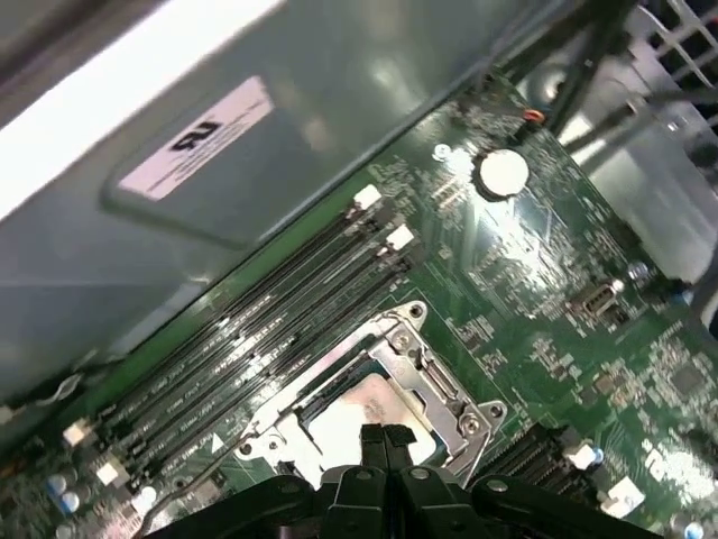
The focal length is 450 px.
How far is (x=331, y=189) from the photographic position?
0.622 ft

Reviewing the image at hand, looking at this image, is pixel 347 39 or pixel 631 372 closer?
pixel 347 39

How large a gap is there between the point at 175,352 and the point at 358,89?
5.28 inches

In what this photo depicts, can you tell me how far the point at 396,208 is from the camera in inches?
7.60

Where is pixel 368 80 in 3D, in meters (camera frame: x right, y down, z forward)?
(0.003, -0.050, 0.115)

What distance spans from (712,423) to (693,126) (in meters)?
0.136

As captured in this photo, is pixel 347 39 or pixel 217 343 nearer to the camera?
pixel 347 39

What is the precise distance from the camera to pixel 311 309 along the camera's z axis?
19.0cm

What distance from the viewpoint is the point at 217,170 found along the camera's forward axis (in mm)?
98

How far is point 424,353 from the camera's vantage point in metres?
0.187

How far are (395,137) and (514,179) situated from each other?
5.4 centimetres

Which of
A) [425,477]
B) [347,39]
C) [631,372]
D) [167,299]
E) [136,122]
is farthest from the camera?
[631,372]

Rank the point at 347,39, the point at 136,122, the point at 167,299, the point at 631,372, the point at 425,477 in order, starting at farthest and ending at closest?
the point at 631,372 > the point at 167,299 > the point at 425,477 > the point at 347,39 > the point at 136,122

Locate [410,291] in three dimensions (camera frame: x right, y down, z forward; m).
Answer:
(0.023, 0.007, 0.193)

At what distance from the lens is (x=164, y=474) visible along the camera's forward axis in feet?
0.622

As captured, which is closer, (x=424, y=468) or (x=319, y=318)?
(x=424, y=468)

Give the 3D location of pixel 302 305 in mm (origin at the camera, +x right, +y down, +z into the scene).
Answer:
(-23, 13, 190)

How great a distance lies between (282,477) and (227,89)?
0.300ft

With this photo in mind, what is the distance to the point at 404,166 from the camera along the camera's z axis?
0.193 meters

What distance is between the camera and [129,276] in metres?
0.120

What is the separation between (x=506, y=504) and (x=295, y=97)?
4.03 inches

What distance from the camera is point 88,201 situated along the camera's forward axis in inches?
2.91

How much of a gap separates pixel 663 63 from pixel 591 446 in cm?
17.5
